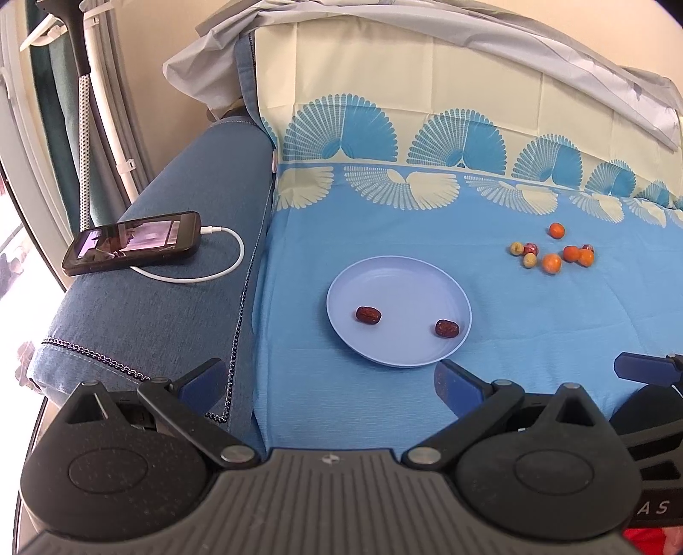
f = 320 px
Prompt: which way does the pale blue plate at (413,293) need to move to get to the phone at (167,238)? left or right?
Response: left

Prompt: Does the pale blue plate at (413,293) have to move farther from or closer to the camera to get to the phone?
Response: closer

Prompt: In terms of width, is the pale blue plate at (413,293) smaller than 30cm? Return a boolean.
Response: True

